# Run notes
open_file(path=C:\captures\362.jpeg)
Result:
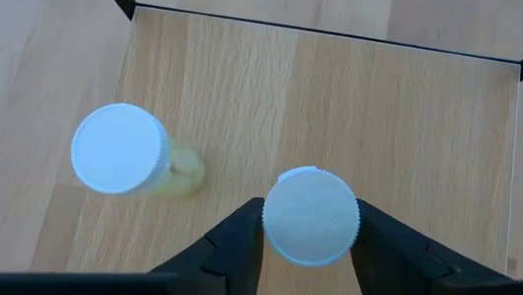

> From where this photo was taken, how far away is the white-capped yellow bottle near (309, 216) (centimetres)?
8.2
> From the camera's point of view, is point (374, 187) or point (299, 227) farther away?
point (374, 187)
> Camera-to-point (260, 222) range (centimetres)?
8.7
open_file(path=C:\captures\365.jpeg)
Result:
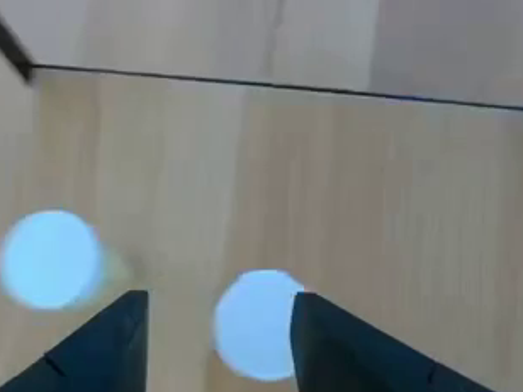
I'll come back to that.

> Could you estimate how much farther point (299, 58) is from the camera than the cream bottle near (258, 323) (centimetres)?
13.5
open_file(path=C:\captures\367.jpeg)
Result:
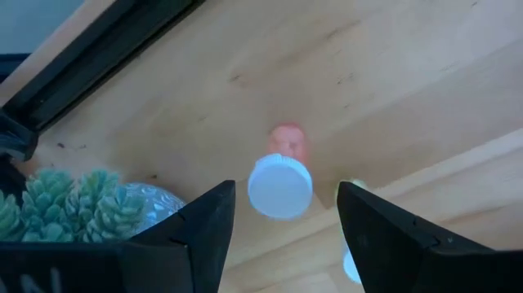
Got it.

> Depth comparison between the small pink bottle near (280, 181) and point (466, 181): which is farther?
point (466, 181)
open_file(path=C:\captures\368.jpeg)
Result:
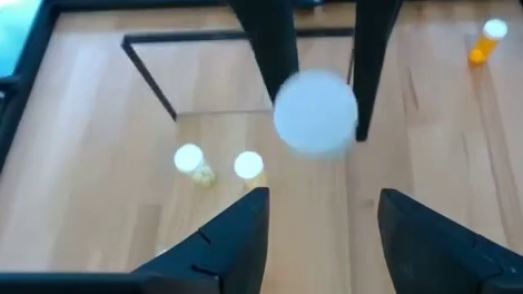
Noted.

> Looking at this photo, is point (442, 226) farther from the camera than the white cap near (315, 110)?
no
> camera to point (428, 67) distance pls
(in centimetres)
48.1
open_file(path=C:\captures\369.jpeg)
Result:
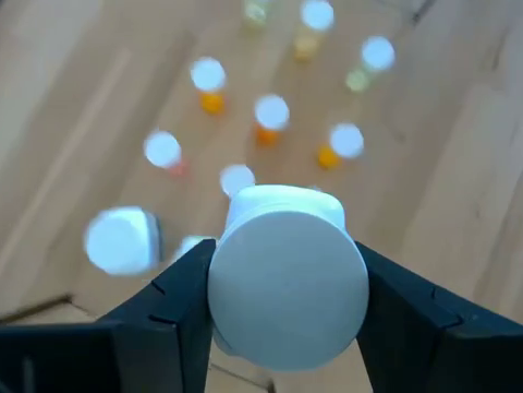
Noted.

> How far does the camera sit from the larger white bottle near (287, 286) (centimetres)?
8.1
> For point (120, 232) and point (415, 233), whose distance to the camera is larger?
point (415, 233)
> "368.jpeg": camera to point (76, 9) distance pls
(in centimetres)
60.9
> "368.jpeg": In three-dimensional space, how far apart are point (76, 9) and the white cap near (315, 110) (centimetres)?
62.4
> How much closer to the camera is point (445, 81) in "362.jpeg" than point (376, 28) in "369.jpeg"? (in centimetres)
21.9
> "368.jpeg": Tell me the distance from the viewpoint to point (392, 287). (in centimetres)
37.1
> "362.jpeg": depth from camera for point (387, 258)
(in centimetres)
7.1
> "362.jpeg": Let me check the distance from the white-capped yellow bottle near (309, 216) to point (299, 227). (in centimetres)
0.4
